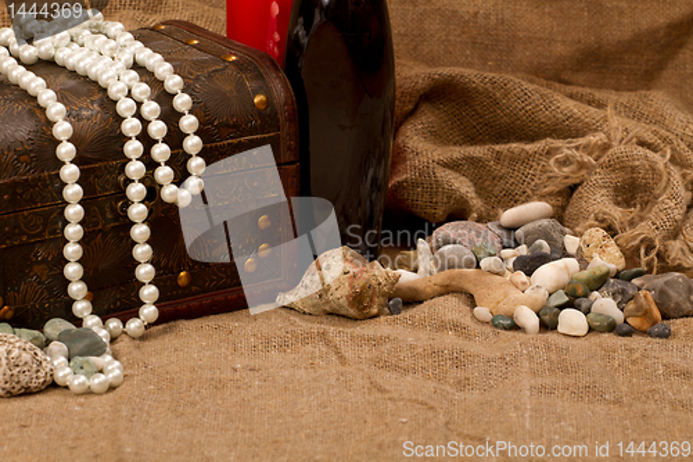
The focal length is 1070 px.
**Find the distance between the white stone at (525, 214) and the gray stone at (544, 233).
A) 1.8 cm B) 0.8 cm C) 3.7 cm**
C

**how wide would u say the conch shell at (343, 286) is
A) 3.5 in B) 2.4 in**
B

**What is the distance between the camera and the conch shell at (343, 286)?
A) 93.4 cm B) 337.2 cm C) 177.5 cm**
A

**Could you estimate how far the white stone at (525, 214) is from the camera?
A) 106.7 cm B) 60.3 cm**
A

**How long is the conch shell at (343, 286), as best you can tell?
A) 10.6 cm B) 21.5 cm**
A

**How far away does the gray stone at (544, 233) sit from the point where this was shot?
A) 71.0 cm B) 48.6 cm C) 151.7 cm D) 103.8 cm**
D

